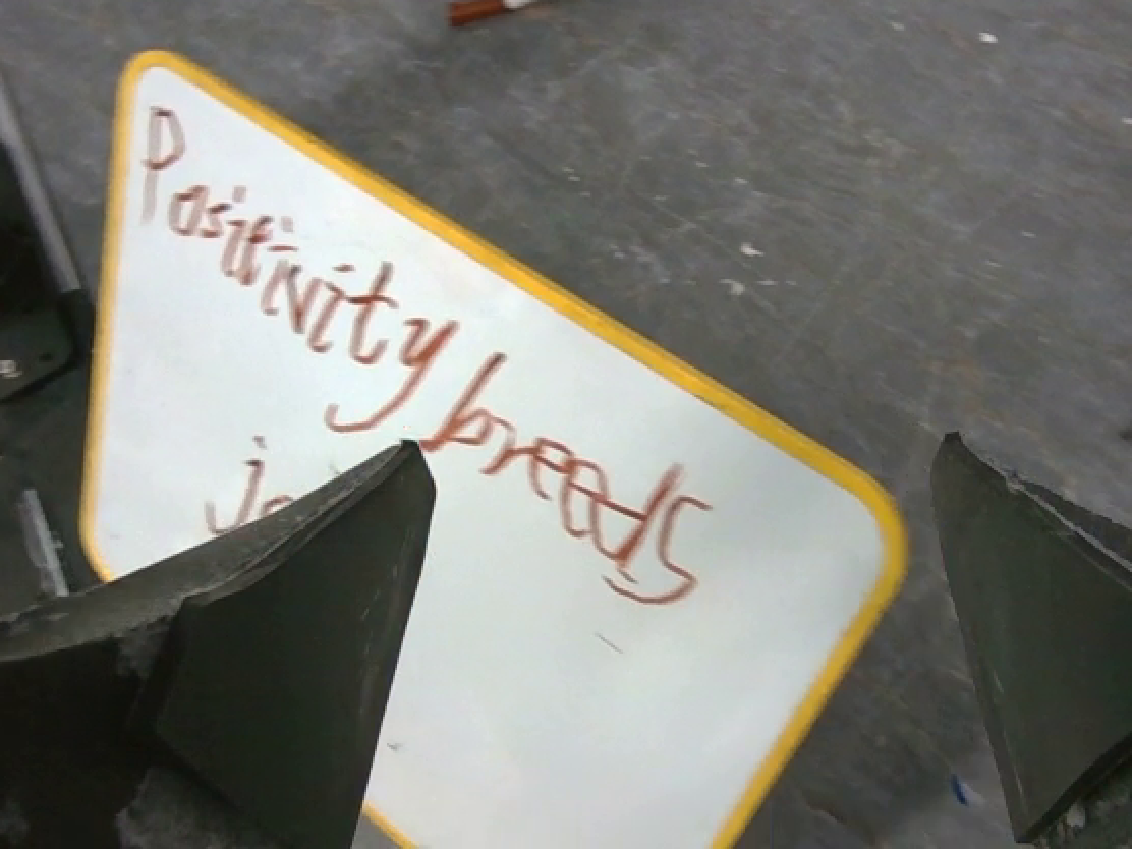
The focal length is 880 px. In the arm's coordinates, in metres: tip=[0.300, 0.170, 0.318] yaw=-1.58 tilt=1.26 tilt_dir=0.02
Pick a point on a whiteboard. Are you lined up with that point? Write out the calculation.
Whiteboard: pixel (668, 548)
Where the gripper would land if lowered vertically: (724, 576)
Offset right in the picture ≈ -0.018 m
Offset up in the picture ≈ 0.009 m
Picture right, in the arm's axes = (cos(yaw), sin(yaw)) = (cos(-1.58), sin(-1.58)) = (-0.009, -1.000)
Picture up, in the arm's axes = (-sin(yaw), cos(yaw)) = (1.000, -0.009)
Move = offset right × picture right + offset up × picture up = -0.018 × (-0.009, -1.000) + 0.009 × (1.000, -0.009) = (0.009, 0.018) m
Target = tip + move = (0.300, 0.170) + (0.009, 0.018) = (0.309, 0.188) m
Length of the move = √(0.009² + 0.018²) = 0.02012 m
Lined up (within 0.02 m)? 0.02012 ≥ 0.02, so no
